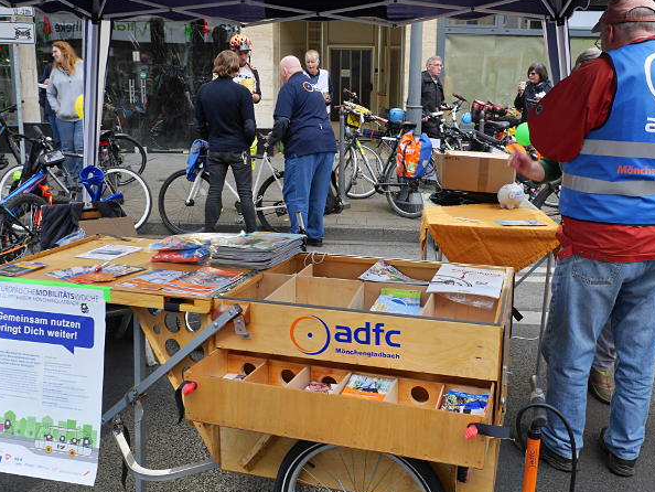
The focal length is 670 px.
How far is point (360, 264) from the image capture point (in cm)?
342

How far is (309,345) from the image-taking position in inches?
102

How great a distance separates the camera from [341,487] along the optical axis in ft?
8.58

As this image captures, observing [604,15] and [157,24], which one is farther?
[157,24]

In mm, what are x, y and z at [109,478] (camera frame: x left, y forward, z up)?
(1070, 3334, -1141)

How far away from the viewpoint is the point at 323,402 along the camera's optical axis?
2.35 meters

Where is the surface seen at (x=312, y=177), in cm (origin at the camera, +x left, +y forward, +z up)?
(16, 733, 75)

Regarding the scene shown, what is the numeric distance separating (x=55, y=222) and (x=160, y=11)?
2.17 metres

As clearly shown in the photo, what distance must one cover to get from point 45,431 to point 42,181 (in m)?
4.45

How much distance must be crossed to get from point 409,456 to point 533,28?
13831mm

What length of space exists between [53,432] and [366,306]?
145 centimetres

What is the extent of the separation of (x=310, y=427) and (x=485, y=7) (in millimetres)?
4065

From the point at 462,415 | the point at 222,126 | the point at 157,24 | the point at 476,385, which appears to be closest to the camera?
the point at 462,415

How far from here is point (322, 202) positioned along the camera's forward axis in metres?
7.44

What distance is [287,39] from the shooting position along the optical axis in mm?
16127

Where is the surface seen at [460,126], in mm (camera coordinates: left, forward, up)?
(-2933, 14688, 2639)

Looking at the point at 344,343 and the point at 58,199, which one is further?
the point at 58,199

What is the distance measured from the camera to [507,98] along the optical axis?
14.6 meters

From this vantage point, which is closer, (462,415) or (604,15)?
(462,415)

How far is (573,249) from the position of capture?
3045 millimetres

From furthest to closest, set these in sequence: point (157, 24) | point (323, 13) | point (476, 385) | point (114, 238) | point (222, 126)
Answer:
point (157, 24), point (222, 126), point (323, 13), point (114, 238), point (476, 385)

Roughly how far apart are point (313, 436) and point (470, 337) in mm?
660

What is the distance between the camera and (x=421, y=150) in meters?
8.69
